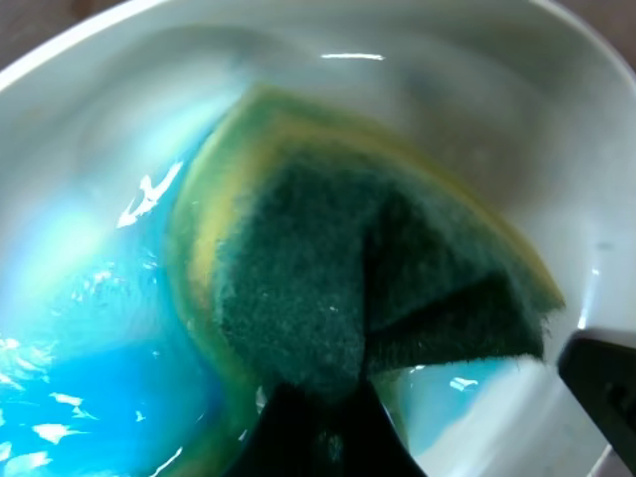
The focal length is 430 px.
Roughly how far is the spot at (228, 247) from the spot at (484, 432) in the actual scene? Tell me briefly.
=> The spot at (228, 247) and the spot at (484, 432) are 11.0 centimetres apart.
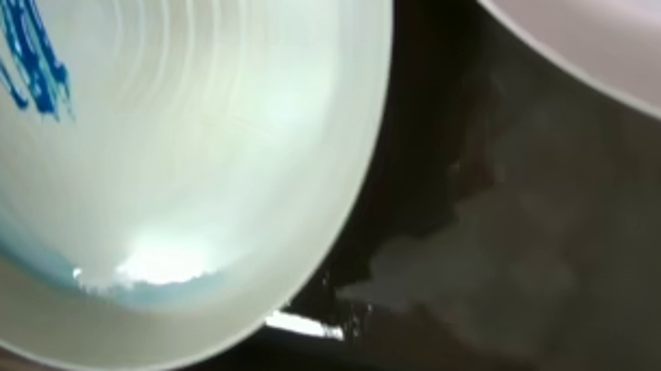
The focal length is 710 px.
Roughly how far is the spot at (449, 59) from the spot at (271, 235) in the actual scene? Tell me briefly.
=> The spot at (449, 59) and the spot at (271, 235) are 5.9 centimetres apart.
